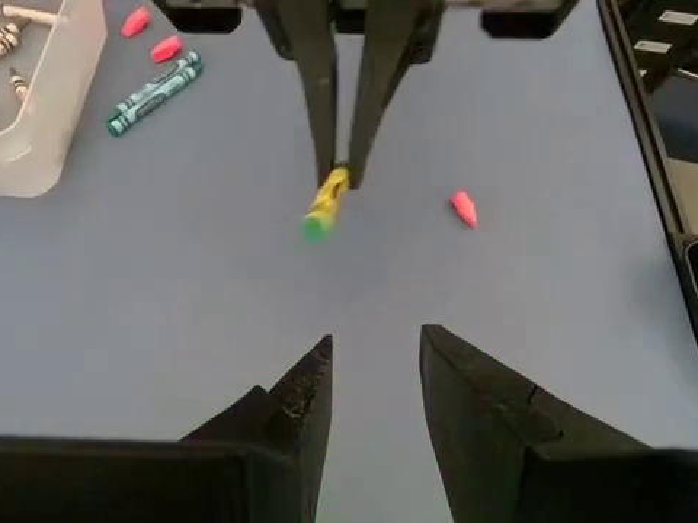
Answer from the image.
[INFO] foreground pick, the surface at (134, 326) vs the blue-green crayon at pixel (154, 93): the surface at (134, 326)
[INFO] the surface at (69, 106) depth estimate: 299 mm
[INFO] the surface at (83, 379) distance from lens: 249 mm
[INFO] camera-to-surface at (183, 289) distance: 281 mm
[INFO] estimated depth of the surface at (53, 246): 278 mm
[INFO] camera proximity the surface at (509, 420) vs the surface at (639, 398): the surface at (509, 420)
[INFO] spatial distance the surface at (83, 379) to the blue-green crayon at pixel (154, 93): 205 mm
